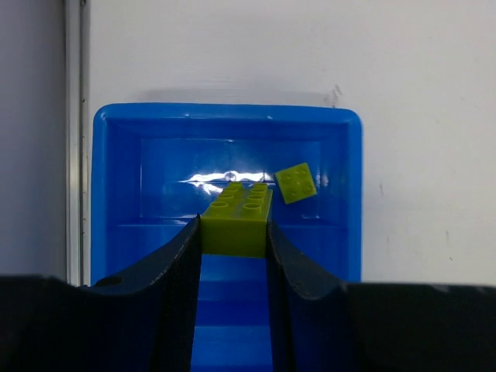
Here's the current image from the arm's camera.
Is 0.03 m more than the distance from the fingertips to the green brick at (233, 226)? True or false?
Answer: true
